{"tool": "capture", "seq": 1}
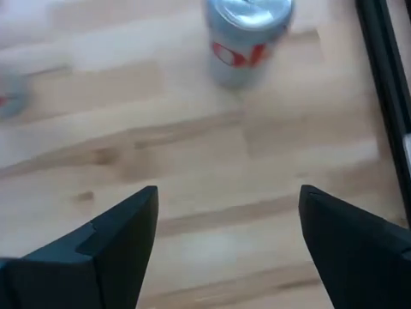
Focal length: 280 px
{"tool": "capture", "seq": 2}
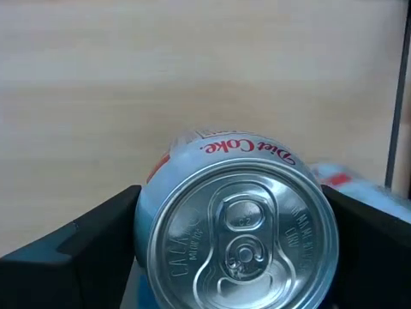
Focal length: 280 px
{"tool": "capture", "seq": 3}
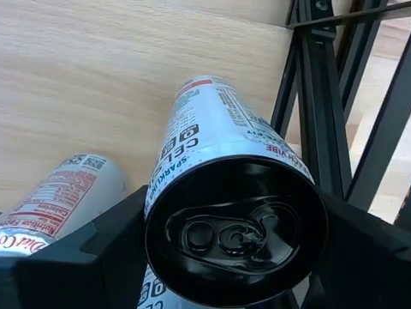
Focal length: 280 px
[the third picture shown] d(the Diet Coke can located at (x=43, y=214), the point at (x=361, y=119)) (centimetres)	29.6
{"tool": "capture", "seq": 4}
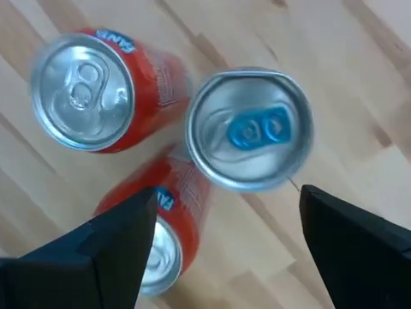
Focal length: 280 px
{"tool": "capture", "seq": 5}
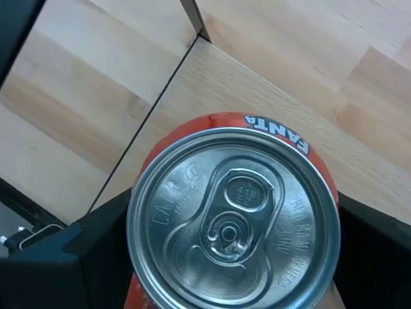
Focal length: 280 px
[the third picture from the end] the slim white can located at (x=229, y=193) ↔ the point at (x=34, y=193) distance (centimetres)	14.2
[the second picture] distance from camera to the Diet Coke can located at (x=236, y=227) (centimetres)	8.0
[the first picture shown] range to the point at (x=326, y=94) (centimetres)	31.0
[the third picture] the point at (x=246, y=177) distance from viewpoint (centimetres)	8.2
